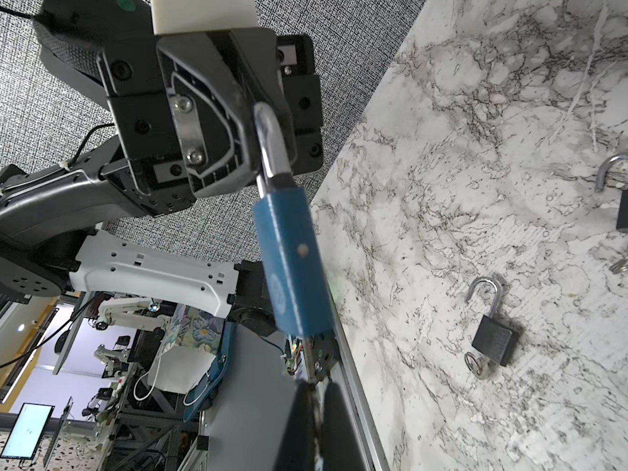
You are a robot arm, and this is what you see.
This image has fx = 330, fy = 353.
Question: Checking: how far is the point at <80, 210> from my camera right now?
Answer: about 31.9 cm

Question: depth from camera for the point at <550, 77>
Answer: about 30.9 cm

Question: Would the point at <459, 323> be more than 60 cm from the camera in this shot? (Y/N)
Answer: N

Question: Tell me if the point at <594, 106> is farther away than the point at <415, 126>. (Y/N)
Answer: N

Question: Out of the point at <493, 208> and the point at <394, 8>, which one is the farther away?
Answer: the point at <394, 8>

